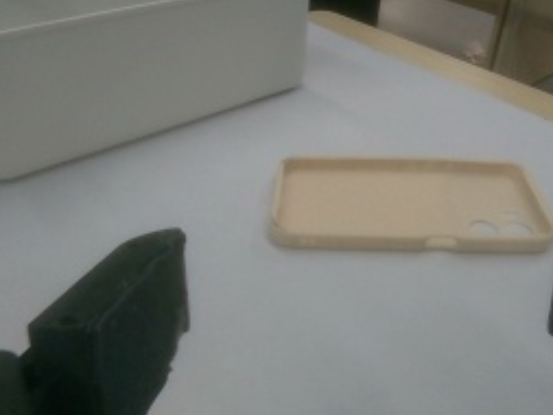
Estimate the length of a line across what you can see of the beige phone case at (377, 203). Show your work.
Actual size ≈ 16.8 cm
Edges: (274, 202), (543, 206)
Size in pixels = √((543 - 274)² + (206 - 202)²) = 269 px
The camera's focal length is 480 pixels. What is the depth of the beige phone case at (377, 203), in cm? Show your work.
Depth = focal length × actual size / size in pixels = 480 × 16.8 / 269 = 30.0 cm
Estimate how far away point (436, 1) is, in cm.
237.2
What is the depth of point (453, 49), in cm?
228.1
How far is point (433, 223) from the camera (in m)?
0.289
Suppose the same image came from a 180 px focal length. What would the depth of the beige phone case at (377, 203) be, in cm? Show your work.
Depth = focal length × actual size / size in pixels = 180 × 16.8 / 269 = 11.2 cm
